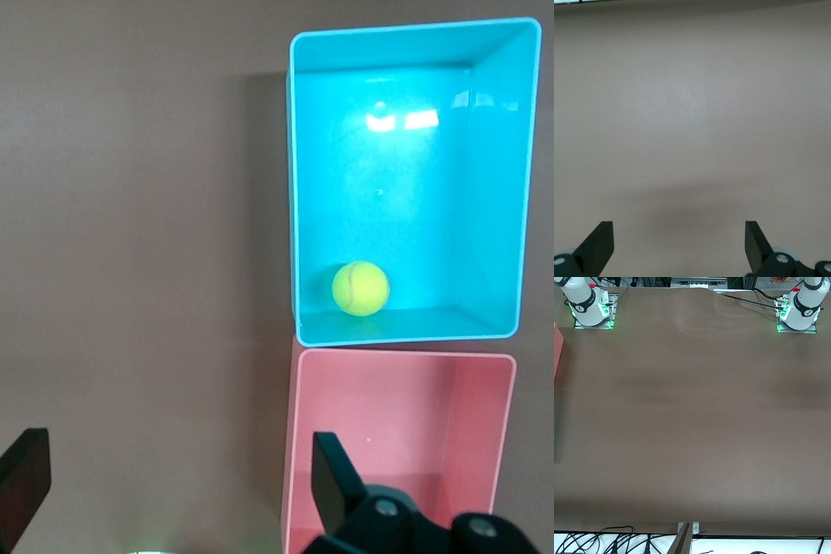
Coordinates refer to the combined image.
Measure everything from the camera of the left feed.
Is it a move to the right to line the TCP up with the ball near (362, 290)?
yes
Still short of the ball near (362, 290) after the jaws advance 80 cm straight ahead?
no
